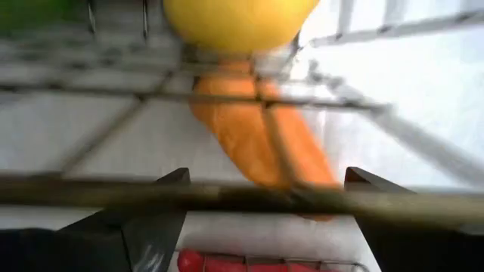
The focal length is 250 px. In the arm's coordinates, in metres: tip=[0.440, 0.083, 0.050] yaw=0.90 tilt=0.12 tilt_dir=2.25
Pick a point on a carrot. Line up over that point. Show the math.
Carrot: pixel (260, 136)
Going straight down, the gripper lands at: (263, 163)
Offset right in the picture ≈ -0.002 m
Offset up in the picture ≈ 0.014 m
Picture right, in the arm's axes = (cos(yaw), sin(yaw)) = (cos(0.90), sin(0.90)) = (0.622, 0.783)
Picture up, in the arm's axes = (-sin(yaw), cos(yaw)) = (-0.783, 0.622)
Move = offset right × picture right + offset up × picture up = -0.002 × (0.622, 0.783) + 0.014 × (-0.783, 0.622) = (-0.012, 0.007) m
Target = tip + move = (0.440, 0.083) + (-0.012, 0.007) = (0.428, 0.090) m
Distance to move = √((-0.012)² + 0.007²) = 0.014 m
Lined up before the move (within 0.02 m)? 0.014 < 0.02, so yes
